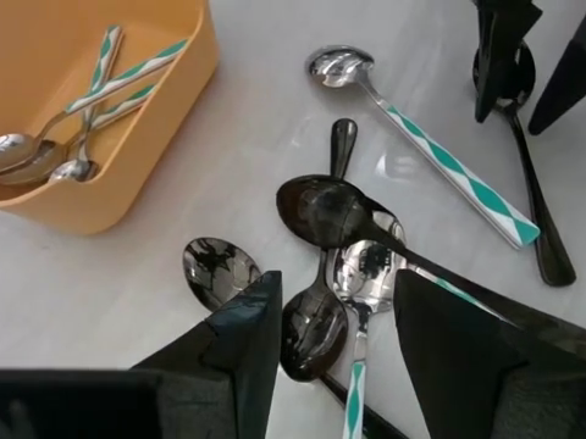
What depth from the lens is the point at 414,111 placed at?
0.930 feet

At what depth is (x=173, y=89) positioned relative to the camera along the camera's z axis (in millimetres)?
268

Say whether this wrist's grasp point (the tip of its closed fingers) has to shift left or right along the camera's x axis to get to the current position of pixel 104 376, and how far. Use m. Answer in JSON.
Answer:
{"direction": "left", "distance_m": 0.028}

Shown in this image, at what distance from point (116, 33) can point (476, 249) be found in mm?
328

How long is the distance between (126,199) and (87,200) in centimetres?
3.3

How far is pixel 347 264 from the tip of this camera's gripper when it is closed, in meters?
0.13

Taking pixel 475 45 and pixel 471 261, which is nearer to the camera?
pixel 471 261

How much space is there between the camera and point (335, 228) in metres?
0.24

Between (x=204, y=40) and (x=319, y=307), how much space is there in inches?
7.86

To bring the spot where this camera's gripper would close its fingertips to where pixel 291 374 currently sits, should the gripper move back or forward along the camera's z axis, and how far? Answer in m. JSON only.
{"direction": "forward", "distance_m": 0.108}

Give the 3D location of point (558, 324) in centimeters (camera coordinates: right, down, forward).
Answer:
(14.6, 5.8, 21.4)

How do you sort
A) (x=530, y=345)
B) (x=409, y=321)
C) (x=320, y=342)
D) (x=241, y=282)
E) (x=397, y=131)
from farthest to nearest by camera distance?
(x=397, y=131), (x=241, y=282), (x=320, y=342), (x=409, y=321), (x=530, y=345)

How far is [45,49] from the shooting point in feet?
1.02

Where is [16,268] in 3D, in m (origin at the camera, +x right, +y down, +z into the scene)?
(-0.199, 0.036, 0.284)

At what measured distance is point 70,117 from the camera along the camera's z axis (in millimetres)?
315

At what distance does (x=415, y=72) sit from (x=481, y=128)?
0.216 ft

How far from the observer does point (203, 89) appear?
0.32 m

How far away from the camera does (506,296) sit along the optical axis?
221 millimetres

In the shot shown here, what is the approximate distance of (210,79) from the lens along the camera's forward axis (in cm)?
32.5

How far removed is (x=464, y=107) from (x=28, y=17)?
0.33 m

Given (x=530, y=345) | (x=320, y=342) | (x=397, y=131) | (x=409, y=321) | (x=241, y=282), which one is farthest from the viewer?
(x=397, y=131)

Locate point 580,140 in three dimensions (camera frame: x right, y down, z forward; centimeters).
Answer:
(19.0, -5.2, 25.7)

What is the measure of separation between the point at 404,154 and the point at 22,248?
284mm

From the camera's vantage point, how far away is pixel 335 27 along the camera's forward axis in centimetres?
32.5

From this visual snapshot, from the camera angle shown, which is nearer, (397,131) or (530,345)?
(530,345)

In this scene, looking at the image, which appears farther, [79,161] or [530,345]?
[79,161]

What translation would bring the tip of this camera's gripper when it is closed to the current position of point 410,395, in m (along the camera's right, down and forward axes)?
(0.054, 0.077, 0.106)
